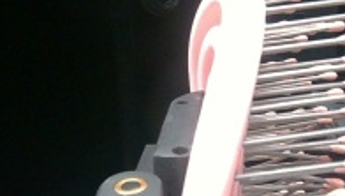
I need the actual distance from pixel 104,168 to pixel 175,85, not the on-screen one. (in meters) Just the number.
0.398
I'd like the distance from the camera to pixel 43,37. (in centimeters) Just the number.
117.0
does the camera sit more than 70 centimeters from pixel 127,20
yes
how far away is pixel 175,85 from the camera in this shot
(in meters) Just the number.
1.489
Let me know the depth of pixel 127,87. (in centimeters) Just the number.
137.5
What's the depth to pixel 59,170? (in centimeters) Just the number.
128.6
